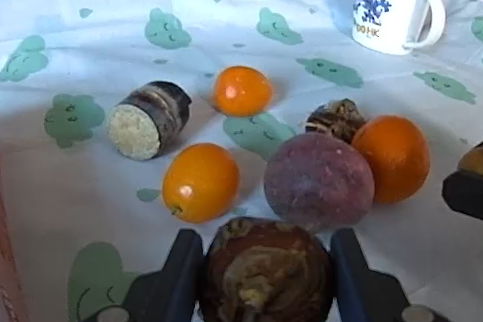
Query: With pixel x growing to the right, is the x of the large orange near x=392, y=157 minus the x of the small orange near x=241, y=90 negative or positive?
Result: positive
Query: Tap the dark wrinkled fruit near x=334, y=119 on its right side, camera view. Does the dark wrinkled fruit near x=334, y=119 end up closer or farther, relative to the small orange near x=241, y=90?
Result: closer
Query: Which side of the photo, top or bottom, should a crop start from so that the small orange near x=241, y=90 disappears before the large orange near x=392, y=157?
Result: top
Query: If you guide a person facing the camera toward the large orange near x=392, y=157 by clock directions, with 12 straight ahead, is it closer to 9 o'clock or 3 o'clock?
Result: 9 o'clock
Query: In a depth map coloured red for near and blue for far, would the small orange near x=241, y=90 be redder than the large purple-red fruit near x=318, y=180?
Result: no
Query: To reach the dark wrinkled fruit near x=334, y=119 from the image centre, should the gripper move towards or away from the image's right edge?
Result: towards
